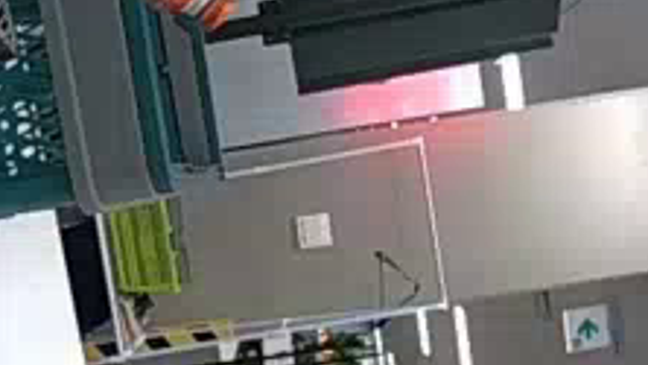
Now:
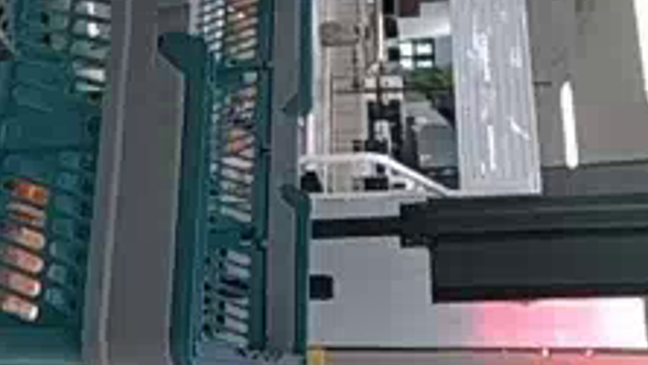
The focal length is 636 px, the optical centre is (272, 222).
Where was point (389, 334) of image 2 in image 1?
[260, 131]
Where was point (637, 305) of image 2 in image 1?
[473, 70]
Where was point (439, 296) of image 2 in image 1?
[304, 88]
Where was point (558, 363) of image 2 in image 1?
[410, 132]
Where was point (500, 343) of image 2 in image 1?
[355, 123]
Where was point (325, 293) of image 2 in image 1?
hidden
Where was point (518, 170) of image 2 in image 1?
out of view
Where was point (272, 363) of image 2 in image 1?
[204, 174]
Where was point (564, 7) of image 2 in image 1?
out of view
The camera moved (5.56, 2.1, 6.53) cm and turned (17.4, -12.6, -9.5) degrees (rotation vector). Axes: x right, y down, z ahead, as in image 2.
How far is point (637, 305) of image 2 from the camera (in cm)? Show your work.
Same point in image 1: (473, 70)
Lens distortion: small
Without the rotation = (473, 70) rotated by (-17.4, 12.6, 9.5) degrees = (644, 311)
Shift in x = 644 - 637 = 7 px, too small to triangulate
Depth by eye ≈ 209.8 cm
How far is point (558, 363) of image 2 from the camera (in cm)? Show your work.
Same point in image 1: (410, 132)
Lens distortion: small
Without the rotation = (410, 132) rotated by (-17.4, 12.6, 9.5) degrees = (567, 366)
Shift in x = 567 - 558 = 9 px, too small to triangulate
Depth by eye ≈ 210.7 cm
